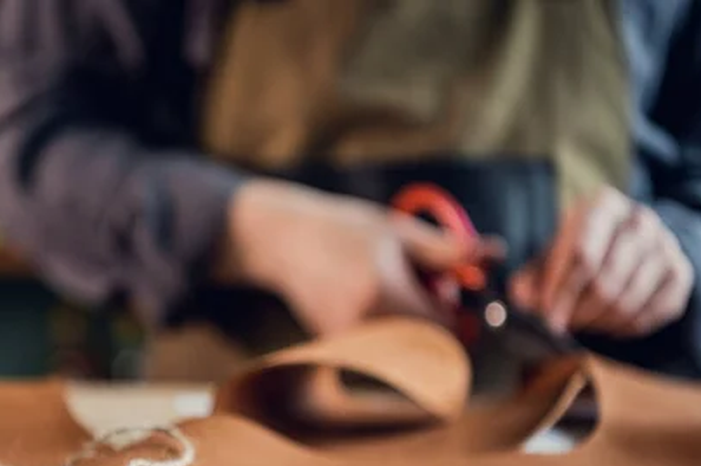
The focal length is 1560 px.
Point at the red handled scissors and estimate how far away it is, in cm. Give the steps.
Pixel: (478, 284)
Edge pixels: (408, 186), (538, 359)
Size in pixels = √((538 - 408)² + (359 - 186)²) = 216 px
Real size ≈ 15.0 cm
Depth = focal length · real size / size in pixels = 1560 · 15.0 / 216 = 108.3 cm
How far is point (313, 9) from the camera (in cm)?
132.9
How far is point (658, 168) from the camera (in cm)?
132.5
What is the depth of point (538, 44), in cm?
130.2
